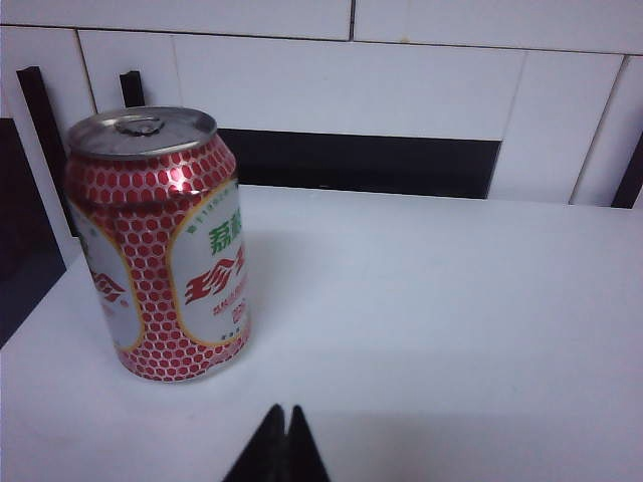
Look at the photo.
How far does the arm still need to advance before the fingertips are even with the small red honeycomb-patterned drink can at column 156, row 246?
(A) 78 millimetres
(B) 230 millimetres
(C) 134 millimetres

(A)

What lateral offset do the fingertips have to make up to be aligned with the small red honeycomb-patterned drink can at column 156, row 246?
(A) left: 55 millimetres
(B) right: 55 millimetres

(A)

